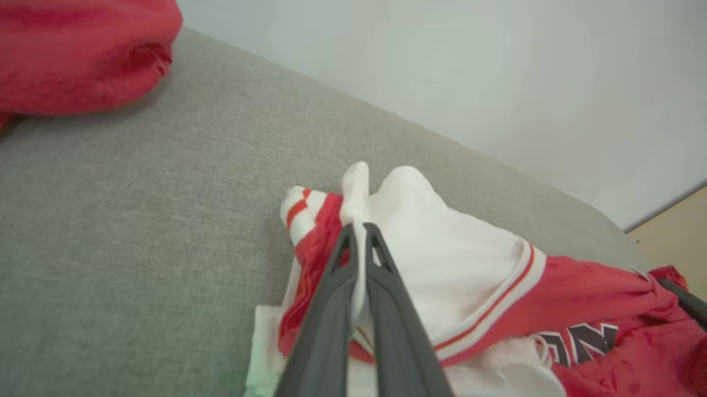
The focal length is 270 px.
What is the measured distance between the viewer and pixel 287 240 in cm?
13.0

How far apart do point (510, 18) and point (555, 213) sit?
0.414m

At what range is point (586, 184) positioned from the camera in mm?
920

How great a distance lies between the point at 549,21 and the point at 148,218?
0.727 metres

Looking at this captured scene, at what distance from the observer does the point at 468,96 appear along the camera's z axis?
64.0 cm

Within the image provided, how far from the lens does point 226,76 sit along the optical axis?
0.216 meters

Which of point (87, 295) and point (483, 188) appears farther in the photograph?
point (483, 188)

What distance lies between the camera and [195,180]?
0.131 meters

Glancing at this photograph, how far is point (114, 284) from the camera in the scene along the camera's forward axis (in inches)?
3.57

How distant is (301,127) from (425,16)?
0.445 metres

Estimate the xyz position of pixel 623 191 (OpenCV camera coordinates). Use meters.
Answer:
(0.995, 0.002, 0.976)

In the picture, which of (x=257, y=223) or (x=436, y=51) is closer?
(x=257, y=223)

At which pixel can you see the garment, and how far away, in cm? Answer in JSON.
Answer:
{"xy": [441, 259], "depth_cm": 12.7}

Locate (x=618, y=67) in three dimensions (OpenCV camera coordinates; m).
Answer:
(0.626, -0.292, 0.619)

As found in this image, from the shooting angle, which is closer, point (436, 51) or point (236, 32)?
point (236, 32)

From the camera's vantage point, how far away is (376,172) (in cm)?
20.4

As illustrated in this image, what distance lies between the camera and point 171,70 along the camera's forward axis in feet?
0.614

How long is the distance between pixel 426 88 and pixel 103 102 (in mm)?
598
